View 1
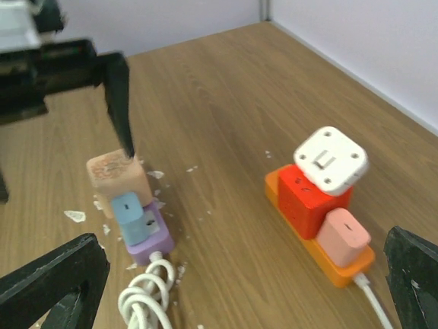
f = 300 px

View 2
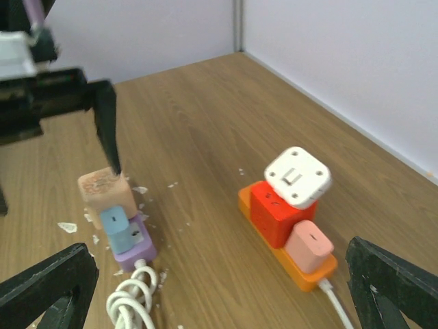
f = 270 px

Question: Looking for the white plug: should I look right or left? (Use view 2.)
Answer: Right.

